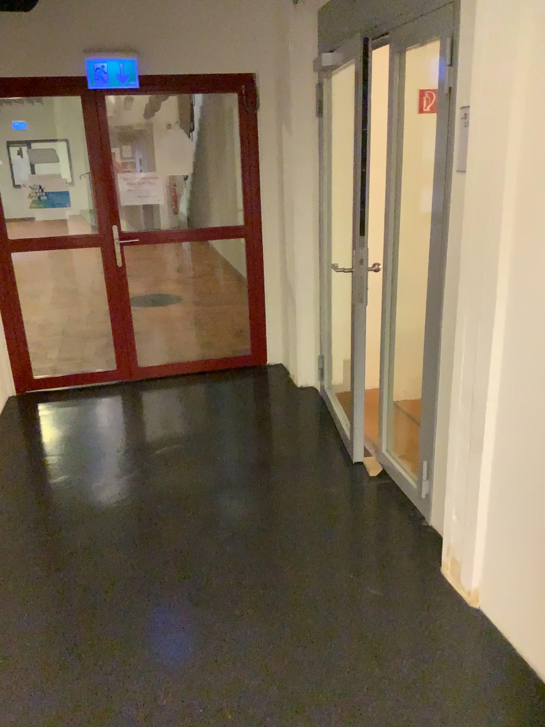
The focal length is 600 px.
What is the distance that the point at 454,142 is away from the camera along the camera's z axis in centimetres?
211

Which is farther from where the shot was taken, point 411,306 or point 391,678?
point 411,306

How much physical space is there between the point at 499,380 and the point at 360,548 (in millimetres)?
1053

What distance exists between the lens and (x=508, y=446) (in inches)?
74.4

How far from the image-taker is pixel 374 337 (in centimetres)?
302

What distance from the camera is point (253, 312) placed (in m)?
4.59

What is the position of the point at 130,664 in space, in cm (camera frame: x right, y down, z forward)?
(-46, 102, 199)

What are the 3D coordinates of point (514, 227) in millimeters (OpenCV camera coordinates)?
(681, -360, 1693)

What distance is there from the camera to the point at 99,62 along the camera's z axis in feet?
12.4

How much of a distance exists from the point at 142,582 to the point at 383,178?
204 cm

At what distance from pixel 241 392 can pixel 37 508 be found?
67.3 inches

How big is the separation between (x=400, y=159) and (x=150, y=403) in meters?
2.31

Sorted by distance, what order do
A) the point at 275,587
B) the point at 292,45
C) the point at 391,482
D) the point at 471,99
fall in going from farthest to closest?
the point at 292,45
the point at 391,482
the point at 275,587
the point at 471,99

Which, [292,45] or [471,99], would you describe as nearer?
[471,99]

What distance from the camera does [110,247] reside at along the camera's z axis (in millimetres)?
4199

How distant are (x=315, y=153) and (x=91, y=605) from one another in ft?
8.95

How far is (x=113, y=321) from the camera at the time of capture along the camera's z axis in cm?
437

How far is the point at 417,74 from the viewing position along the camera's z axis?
2.63 meters

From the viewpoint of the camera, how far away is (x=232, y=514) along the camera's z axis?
2.82 m

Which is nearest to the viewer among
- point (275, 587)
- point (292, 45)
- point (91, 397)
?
point (275, 587)

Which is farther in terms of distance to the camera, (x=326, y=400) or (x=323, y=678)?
(x=326, y=400)

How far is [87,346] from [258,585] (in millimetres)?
2729

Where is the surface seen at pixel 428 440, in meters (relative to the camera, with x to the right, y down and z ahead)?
(0.70, 0.37, 2.67)
